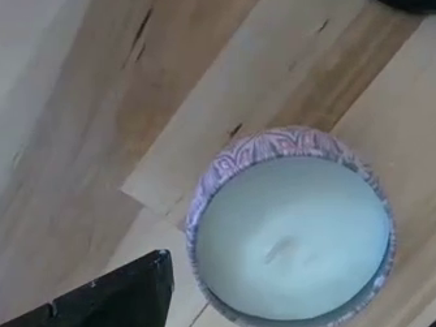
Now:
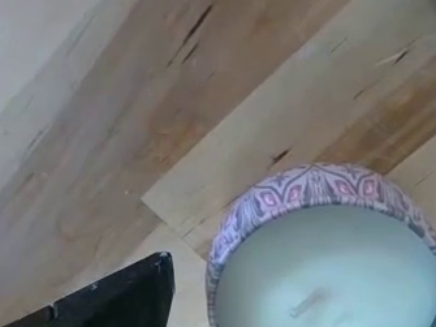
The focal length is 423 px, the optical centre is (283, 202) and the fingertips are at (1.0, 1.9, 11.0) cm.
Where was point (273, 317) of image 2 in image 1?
[249, 267]
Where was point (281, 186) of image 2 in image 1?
[233, 152]
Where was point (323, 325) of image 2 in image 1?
[295, 267]
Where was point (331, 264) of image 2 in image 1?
[291, 210]
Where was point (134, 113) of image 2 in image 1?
[101, 115]
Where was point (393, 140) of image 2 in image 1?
[330, 99]
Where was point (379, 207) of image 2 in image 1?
[315, 153]
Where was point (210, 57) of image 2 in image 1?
[157, 55]
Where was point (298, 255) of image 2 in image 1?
[261, 210]
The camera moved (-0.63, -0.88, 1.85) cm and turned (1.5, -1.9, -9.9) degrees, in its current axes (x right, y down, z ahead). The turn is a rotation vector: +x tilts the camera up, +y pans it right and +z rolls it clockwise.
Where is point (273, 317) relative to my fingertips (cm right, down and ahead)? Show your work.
In image 1: (249, 267)
Lens distortion: small
Without the rotation = (249, 267) rotated by (-1.5, 1.9, 9.9) degrees = (251, 273)
Shift in y = 273 - 317 = -44 px
Pixels from centre = 273 - 202 = 71 px
Depth = (focal length * move down - pixels from centre * move ahead) / shift = (423 * (-0.88) - 71 * 1.85) / (-44) = (-372.24 - 131.35) / (-44) = -503.59 / (-44) = 11.4 cm
Right of the camera = (x - centre x) * depth / focal length = (273 - 283) * 11.4 / 423 = -0.3 cm
Down from the camera = (y - centre y) * depth / focal length = (317 - 202) * 11.4 / 423 = 3.1 cm
Offset = (right, down, depth) - fingertips = (-0.3, 3.1, 11.4) - (1.0, 1.9, 11.0) = (-1.3, 1.2, 0.4) cm
Between the fingers? maybe
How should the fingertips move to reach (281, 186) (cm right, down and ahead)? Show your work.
In image 1: (233, 152)
Lens distortion: small
Without the rotation = (233, 152) rotated by (-1.5, 1.9, 9.9) degrees = (256, 157)
Shift in y = 157 - 186 = -29 px
Pixels from centre = 157 - 202 = -45 px
Depth = (focal length * move down - pixels from centre * move ahead) / shift = (423 * (-0.88) - (-45) * 1.85) / (-29) = (-372.24 - (-83.25)) / (-29) = -288.99 / (-29) = 10.0 cm
Right of the camera = (x - centre x) * depth / focal length = (281 - 283) * 10.0 / 423 = 0.0 cm
Down from the camera = (y - centre y) * depth / focal length = (186 - 202) * 10.0 / 423 = -0.4 cm
Offset = (right, down, depth) - fingertips = (0.0, -0.4, 10.0) - (1.0, 1.9, 11.0) = (-1.0, -2.3, -1.0) cm
Between the fingers? no
